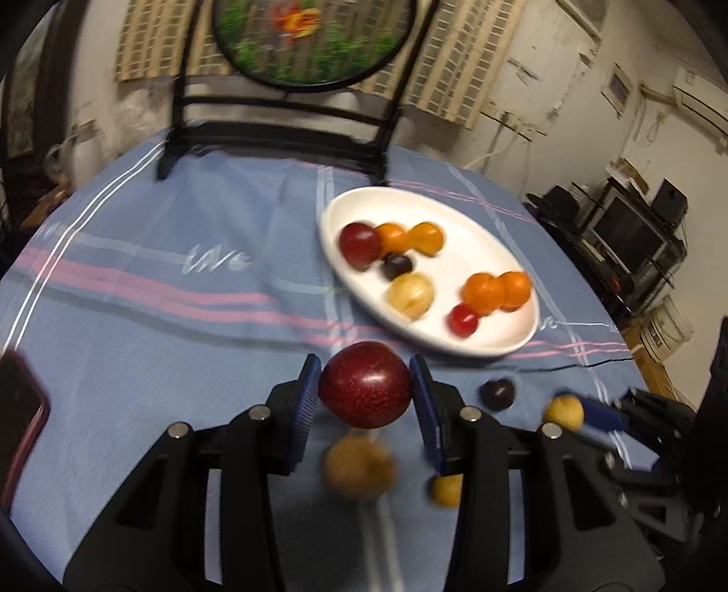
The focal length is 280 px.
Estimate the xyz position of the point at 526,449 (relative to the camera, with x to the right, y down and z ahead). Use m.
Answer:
(0.049, 0.048, 0.063)

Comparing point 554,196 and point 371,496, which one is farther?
point 554,196

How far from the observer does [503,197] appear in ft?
1.903

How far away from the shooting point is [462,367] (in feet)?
0.727

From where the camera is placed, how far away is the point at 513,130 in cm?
99.1

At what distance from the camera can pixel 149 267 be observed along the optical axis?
0.622 ft

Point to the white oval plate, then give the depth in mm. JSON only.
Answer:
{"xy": [495, 246], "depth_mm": 351}

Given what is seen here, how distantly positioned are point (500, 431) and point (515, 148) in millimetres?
1386

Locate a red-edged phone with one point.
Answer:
(17, 423)

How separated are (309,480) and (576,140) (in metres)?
1.680

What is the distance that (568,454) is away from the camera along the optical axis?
0.051 metres

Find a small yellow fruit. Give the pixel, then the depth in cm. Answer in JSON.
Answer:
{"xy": [446, 490], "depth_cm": 12.9}

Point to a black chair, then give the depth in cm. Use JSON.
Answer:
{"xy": [277, 132], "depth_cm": 36.8}

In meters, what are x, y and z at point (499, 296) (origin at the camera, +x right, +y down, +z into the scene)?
(0.135, 0.007, 0.256)

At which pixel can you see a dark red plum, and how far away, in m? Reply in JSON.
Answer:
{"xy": [365, 390], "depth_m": 0.102}

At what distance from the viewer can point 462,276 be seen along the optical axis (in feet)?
1.020

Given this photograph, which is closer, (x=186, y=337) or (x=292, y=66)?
(x=186, y=337)

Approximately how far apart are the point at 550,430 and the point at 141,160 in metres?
0.511

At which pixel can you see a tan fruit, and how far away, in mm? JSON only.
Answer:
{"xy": [359, 469], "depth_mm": 123}

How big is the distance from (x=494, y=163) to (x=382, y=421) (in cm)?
132.2

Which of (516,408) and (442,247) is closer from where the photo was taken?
(516,408)

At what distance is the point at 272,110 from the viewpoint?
0.851m

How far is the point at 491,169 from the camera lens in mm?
1119
